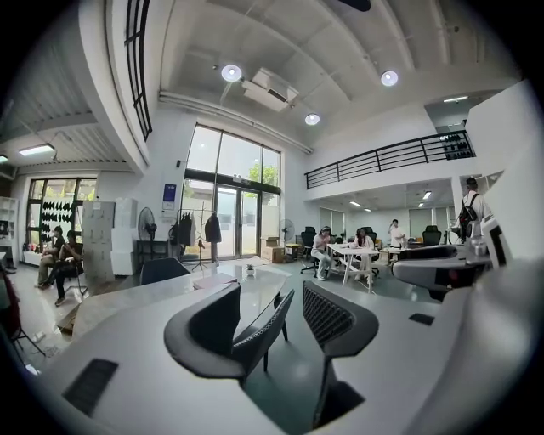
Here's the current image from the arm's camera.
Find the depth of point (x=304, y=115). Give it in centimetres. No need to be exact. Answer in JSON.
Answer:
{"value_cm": 445}
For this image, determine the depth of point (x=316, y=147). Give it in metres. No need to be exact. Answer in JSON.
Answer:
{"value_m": 5.44}
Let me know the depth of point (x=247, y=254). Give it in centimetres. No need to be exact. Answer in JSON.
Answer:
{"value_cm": 441}
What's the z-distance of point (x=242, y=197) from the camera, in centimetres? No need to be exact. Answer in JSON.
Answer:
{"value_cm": 438}
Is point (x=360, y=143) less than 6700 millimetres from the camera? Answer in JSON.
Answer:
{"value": true}
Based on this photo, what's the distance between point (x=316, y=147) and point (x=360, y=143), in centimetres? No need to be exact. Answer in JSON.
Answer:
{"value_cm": 216}
